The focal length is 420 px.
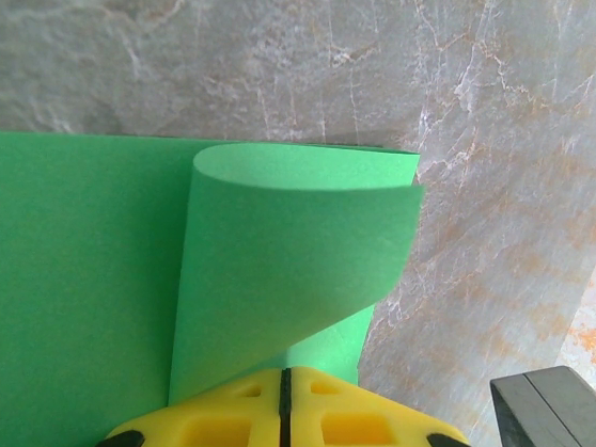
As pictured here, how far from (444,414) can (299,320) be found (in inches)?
6.66

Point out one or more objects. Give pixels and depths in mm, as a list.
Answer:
- paper (294, 262): 77 mm

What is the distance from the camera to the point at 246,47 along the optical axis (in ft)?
0.198

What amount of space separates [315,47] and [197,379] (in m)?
0.060

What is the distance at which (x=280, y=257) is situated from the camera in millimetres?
74

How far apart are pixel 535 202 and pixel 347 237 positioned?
0.161 m

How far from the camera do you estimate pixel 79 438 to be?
5.8 cm

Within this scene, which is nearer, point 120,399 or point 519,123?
point 120,399

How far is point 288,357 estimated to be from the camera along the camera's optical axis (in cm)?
8.9

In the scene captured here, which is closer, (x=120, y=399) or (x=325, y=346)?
(x=120, y=399)

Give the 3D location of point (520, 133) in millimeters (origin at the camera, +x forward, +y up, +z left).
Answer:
(159, 33, -82)

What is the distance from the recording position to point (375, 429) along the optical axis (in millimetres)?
69

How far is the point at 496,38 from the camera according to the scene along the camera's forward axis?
0.391ft

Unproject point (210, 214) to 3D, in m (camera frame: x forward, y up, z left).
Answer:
(0.062, 0.001, 0.013)

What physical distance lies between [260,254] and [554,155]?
7.50 inches

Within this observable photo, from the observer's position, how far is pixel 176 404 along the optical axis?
71 millimetres

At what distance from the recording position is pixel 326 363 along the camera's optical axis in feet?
0.337

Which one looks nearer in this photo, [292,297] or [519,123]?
[292,297]
